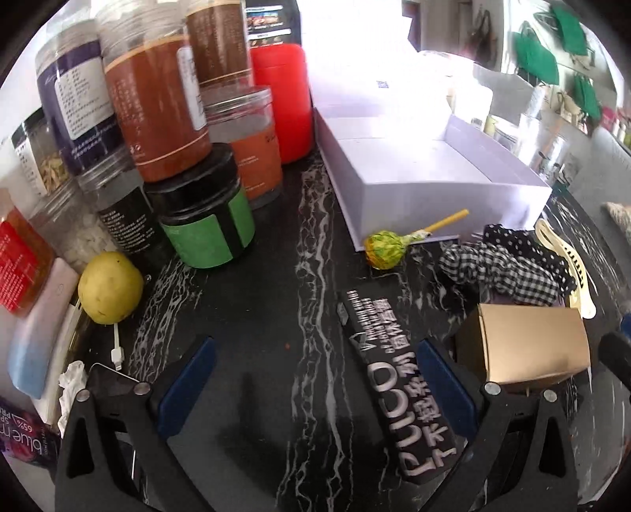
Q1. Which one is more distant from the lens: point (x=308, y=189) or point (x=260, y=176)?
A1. point (x=308, y=189)

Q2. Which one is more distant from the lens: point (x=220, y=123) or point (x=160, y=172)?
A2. point (x=220, y=123)

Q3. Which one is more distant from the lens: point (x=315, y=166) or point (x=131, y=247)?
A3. point (x=315, y=166)

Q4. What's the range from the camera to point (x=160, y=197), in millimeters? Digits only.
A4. 126

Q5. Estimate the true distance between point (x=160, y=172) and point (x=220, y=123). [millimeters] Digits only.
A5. 67

